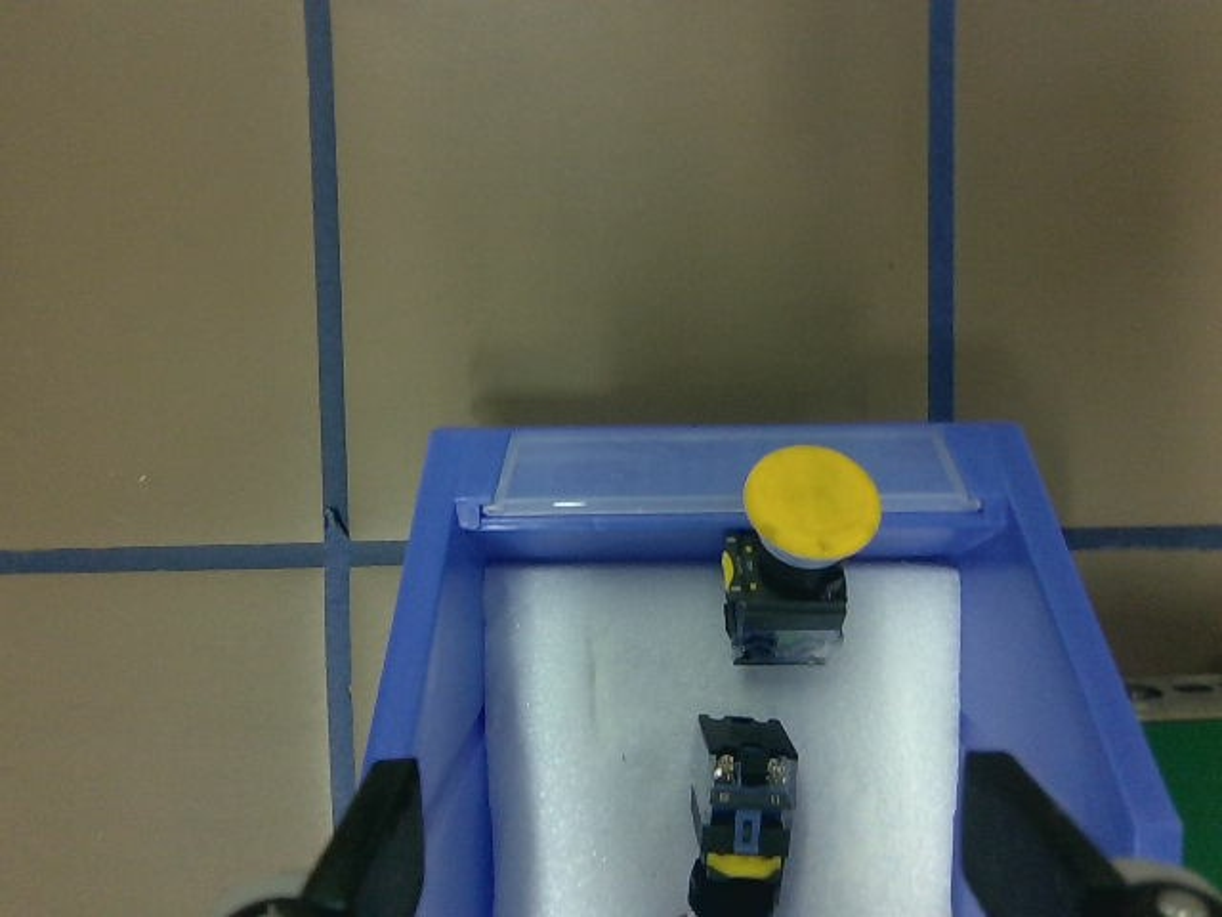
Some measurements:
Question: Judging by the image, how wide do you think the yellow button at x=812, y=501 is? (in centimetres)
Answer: 3.8 cm.

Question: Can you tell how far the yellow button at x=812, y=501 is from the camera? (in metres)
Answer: 0.249 m.

